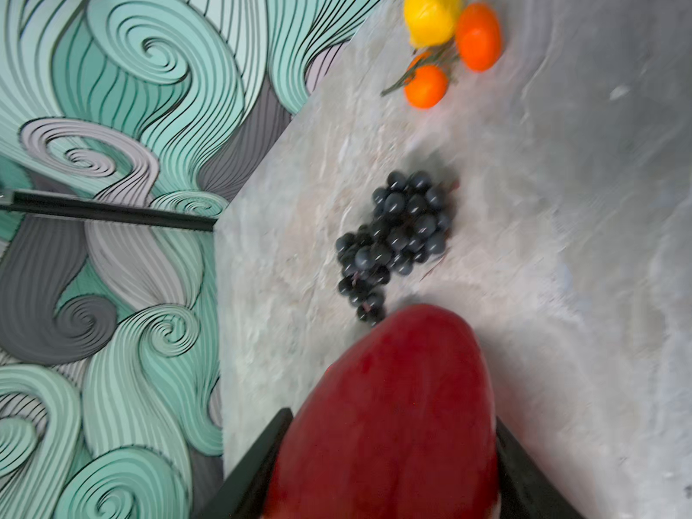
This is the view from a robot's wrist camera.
camera to the red fruit seen at (395, 427) distance pls
1) 6.6 cm 2) 3.7 cm
=> 1) 6.6 cm
Give me the depth of the surface at (231, 443).
1) 116.2 cm 2) 63.4 cm 3) 213.1 cm
=> 2) 63.4 cm
dist the surface at (268, 500) to the red fruit seen at (395, 427)?
1) 3.4 cm 2) 7.4 cm
=> 1) 3.4 cm
